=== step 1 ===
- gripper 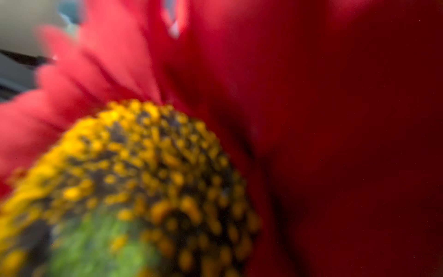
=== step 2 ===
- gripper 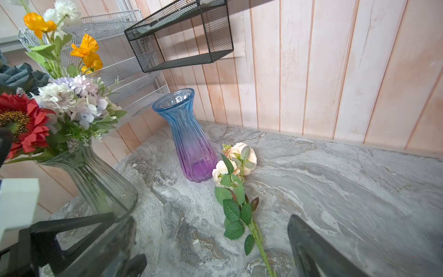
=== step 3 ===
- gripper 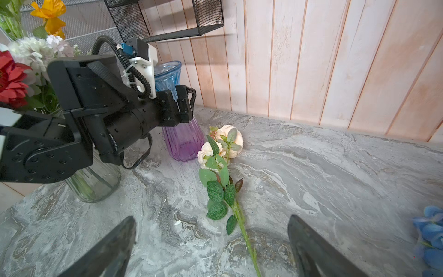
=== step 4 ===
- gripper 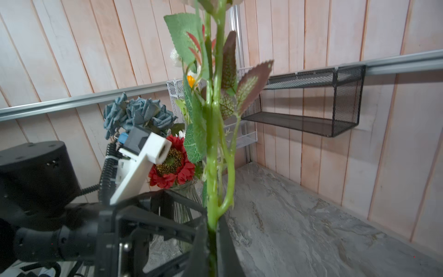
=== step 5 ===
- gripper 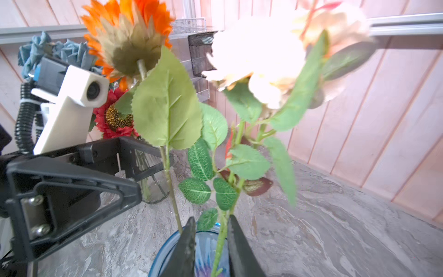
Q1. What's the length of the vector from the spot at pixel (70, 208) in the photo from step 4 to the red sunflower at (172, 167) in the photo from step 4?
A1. Approximately 0.142 metres

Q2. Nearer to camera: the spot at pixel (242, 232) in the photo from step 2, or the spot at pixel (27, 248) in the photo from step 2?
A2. The spot at pixel (27, 248) in the photo from step 2

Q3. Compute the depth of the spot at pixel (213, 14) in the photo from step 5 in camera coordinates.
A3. Approximately 0.615 metres

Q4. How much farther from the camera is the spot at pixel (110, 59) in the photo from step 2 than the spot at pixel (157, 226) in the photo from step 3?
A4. 0.228 metres

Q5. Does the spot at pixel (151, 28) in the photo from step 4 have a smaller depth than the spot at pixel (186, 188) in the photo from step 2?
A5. No

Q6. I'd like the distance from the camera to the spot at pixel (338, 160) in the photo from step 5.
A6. Approximately 0.486 metres

